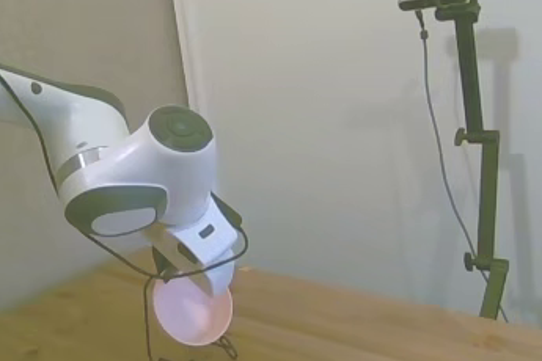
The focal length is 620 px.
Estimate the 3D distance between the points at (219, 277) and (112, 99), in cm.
25.4
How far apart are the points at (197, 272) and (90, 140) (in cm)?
23.2
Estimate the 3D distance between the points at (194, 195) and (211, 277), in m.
0.13
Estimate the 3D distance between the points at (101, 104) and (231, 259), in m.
0.25
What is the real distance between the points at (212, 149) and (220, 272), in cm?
18.5
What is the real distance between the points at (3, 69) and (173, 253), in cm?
32.0
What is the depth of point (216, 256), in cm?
74.5
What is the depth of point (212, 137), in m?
0.67
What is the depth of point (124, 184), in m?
0.64
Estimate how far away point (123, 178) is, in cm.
63.9
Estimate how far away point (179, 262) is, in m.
0.81
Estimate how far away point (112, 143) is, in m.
0.67
